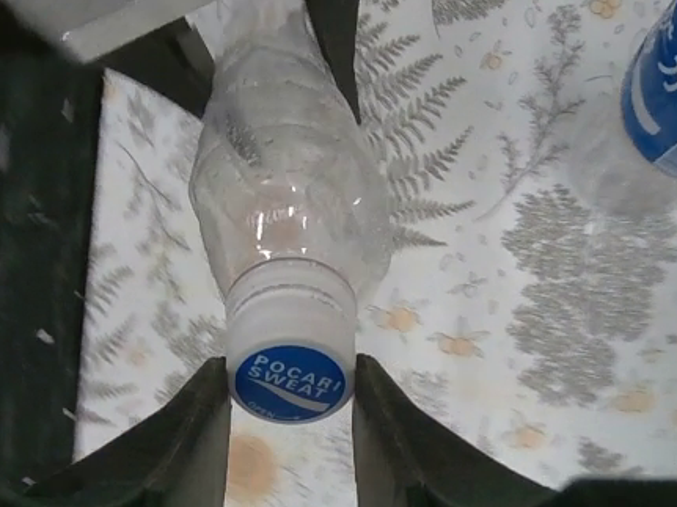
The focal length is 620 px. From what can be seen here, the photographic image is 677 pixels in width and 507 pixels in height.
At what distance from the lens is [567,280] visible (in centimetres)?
34.4

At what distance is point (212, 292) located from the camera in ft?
1.214

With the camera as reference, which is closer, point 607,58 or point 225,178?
point 225,178

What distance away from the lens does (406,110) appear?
1.207ft

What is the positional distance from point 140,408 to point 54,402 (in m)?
0.062

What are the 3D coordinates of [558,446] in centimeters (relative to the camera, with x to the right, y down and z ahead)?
(11.9, 10.5, 33.4)

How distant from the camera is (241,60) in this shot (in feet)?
0.684

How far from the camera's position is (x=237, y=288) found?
0.472 ft

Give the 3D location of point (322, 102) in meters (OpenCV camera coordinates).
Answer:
(-0.005, -0.045, 0.187)

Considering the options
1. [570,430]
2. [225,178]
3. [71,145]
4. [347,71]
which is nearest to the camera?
[225,178]

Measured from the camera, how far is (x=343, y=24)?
0.702 ft

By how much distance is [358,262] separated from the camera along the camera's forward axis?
161 millimetres

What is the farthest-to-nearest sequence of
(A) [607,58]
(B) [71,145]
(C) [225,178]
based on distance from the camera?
(B) [71,145] → (A) [607,58] → (C) [225,178]

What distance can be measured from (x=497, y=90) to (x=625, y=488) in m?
0.352

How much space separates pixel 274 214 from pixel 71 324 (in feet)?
0.927

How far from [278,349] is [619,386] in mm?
269

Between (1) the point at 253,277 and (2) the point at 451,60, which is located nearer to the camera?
(1) the point at 253,277

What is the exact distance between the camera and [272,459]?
0.353 meters

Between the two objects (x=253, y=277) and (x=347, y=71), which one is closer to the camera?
(x=253, y=277)

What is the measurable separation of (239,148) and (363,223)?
40 mm

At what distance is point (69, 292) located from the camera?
0.386m

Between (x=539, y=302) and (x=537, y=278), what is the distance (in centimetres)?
1.3

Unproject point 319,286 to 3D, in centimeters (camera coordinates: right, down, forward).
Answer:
(-0.4, 0.8, 14.0)
